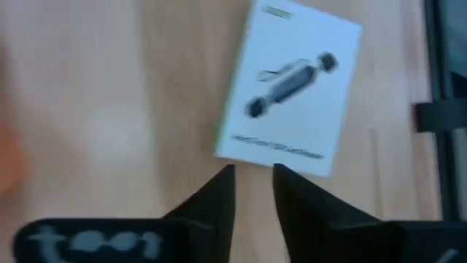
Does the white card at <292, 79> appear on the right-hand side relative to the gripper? yes
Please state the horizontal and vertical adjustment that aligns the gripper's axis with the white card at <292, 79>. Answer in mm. 32 millimetres to the right; 34 millimetres up
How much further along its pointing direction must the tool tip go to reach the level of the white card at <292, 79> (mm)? ~79 millimetres
